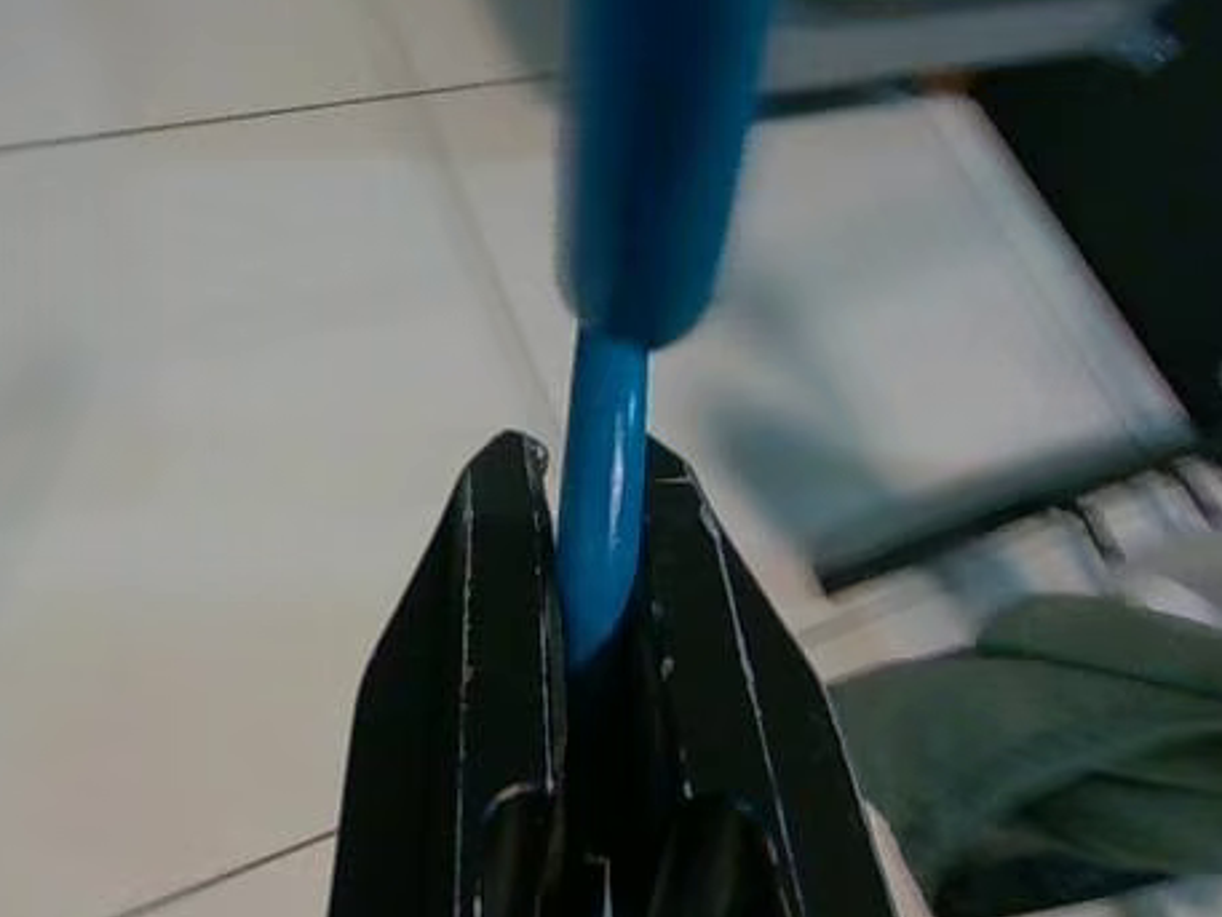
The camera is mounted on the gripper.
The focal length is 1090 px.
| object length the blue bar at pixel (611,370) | 0.023 m |
